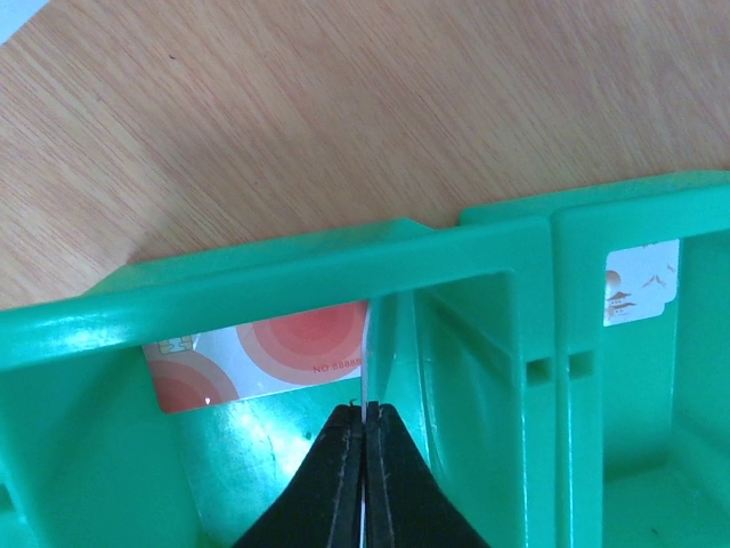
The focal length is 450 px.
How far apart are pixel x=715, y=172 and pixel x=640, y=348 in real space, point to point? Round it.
3 inches
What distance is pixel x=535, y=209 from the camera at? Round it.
6 inches
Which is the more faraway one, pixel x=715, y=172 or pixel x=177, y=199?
pixel x=715, y=172
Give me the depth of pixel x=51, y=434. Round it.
4 inches
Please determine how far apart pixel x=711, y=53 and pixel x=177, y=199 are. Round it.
8 inches
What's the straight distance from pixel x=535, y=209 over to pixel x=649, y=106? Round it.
3 inches
